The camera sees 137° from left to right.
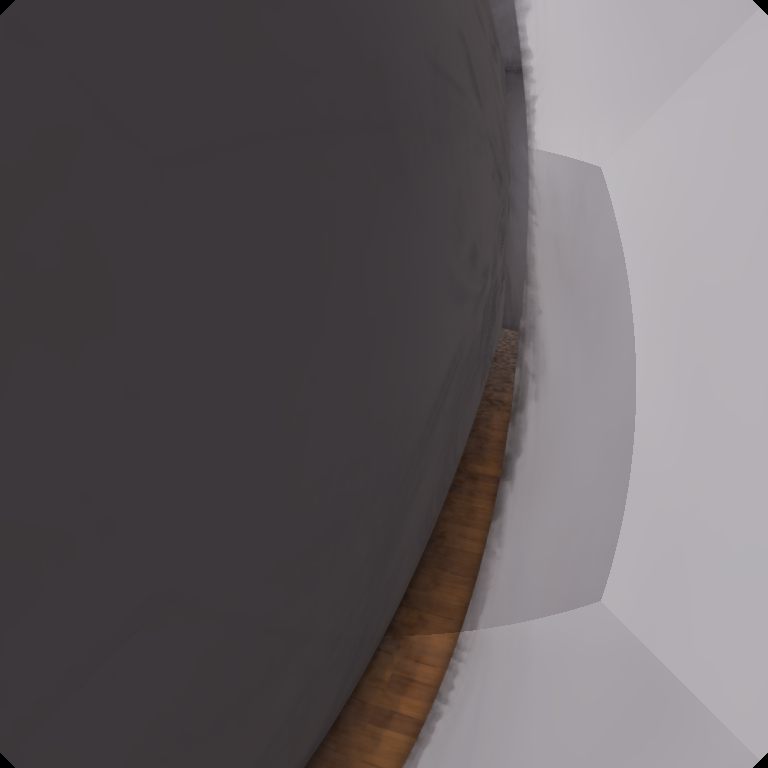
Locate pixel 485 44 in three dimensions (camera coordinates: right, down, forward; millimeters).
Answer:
(393, -1314, 692)

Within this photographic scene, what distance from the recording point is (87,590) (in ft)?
0.213

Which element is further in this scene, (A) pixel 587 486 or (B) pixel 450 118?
(B) pixel 450 118

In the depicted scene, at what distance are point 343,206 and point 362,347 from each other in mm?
109

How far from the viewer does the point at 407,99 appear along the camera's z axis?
23.6 cm

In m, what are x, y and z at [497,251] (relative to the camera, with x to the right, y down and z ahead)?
(0.537, -0.627, 1.366)

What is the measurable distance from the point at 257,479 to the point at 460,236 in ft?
1.767

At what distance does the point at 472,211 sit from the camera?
0.627 meters

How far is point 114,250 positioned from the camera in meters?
0.071

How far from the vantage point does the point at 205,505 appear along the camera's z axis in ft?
0.414

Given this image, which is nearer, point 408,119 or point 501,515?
point 408,119

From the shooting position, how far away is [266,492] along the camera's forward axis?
0.168 metres

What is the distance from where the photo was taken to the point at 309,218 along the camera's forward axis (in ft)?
0.528

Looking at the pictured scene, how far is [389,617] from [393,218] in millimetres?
724

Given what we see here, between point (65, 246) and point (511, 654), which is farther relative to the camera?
point (511, 654)

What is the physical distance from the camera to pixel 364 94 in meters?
0.172

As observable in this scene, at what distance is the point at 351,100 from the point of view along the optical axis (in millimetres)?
162

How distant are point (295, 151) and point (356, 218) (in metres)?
0.077

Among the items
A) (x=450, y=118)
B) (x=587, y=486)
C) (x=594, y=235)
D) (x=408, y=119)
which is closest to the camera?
(x=587, y=486)

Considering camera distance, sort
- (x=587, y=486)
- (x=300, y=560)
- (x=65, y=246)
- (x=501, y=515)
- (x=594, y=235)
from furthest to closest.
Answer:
(x=501, y=515), (x=300, y=560), (x=594, y=235), (x=587, y=486), (x=65, y=246)

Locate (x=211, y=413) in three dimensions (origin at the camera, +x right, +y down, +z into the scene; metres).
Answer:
(-0.075, 0.013, 0.126)

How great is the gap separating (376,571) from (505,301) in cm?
271.2

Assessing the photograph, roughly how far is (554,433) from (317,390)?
0.182 metres
